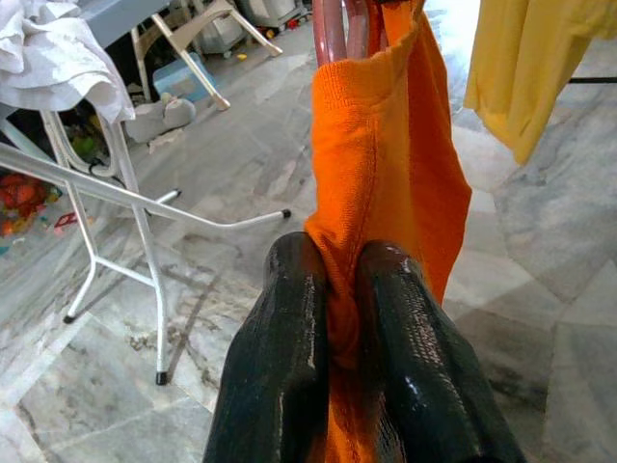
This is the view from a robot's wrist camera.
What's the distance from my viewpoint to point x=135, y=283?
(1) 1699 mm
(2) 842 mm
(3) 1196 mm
(3) 1196 mm

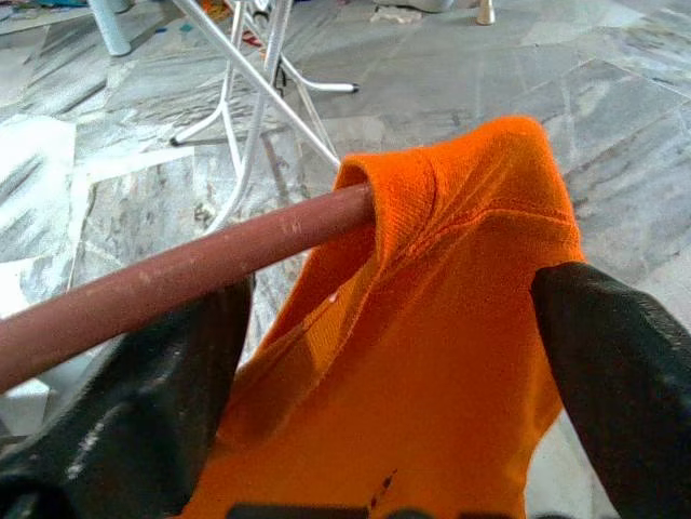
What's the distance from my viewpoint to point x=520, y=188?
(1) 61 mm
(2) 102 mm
(2) 102 mm

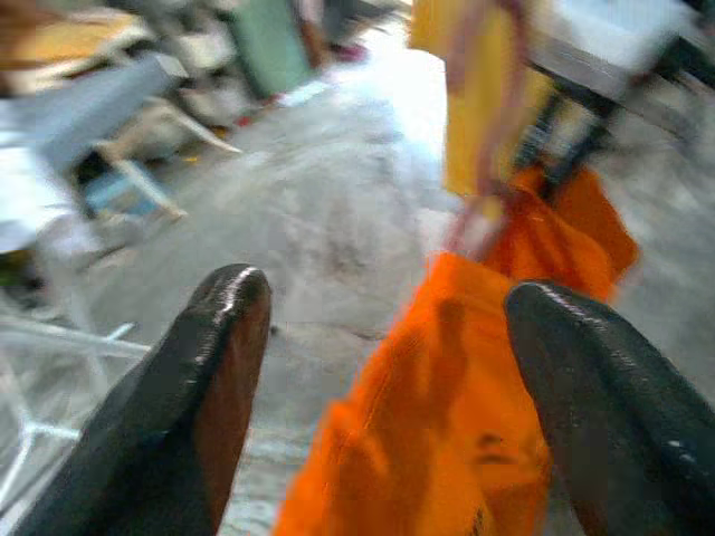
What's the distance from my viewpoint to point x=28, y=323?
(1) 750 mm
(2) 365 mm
(1) 750 mm

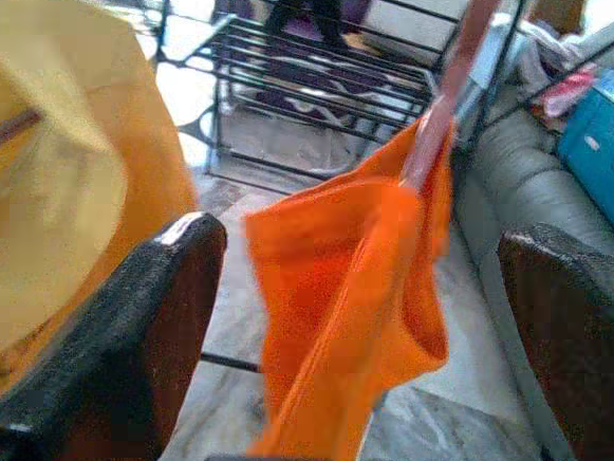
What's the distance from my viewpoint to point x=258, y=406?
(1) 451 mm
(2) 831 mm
(2) 831 mm

